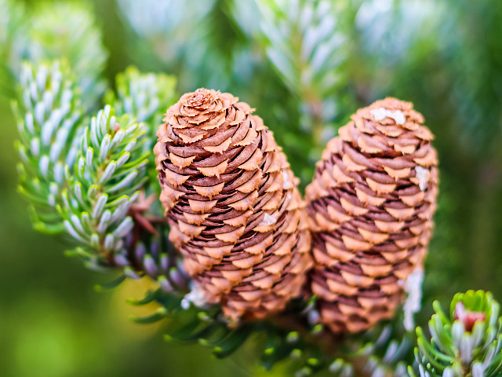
### The pine cone located at (370, 214) — how long is it?
A) 0.035 meters
B) 0.096 meters
C) 0.058 meters
C

### narrower than 0.06 meters, the pine cone located at (370, 214)?
A) Yes
B) No
A

### Checking: how far is the pine cone located at (370, 214) from my camera right now?
A) 0.177 meters
B) 0.280 meters
A

### What's the z-distance of the conifer sprig located at (47, 136) from the camera?
A) 0.108 meters
B) 0.192 meters
B

